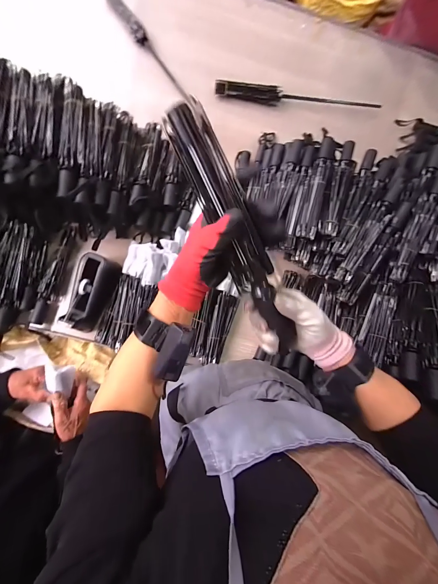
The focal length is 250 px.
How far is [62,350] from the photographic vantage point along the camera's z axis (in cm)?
69.1

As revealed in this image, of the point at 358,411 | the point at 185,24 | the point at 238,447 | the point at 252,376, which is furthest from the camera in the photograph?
the point at 185,24

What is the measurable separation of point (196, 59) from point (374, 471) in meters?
1.275

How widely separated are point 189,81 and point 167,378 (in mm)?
1160

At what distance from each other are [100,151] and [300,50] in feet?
2.785

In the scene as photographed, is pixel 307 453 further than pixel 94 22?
No

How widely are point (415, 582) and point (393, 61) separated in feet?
4.356

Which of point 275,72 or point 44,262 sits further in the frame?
point 275,72

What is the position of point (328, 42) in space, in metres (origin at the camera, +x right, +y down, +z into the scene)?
(0.385, -0.876, 0.895)

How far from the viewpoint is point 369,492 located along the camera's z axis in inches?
8.33

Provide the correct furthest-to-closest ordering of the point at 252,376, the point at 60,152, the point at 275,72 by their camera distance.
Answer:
the point at 275,72 > the point at 60,152 > the point at 252,376

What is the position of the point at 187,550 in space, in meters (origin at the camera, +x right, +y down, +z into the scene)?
(-0.022, 0.180, 0.178)

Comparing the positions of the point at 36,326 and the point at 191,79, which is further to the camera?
the point at 191,79

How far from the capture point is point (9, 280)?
2.073ft

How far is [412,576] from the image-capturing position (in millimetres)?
164

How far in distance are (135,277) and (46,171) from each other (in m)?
0.288

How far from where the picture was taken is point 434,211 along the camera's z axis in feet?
1.920

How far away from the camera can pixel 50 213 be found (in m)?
0.599

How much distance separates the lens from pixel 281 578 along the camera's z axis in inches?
6.28

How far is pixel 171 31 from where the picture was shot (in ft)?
2.882

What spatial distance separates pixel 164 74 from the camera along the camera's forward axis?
2.609 ft

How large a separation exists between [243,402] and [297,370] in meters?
0.391

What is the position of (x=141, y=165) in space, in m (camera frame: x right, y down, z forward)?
(-0.204, -0.332, 0.667)
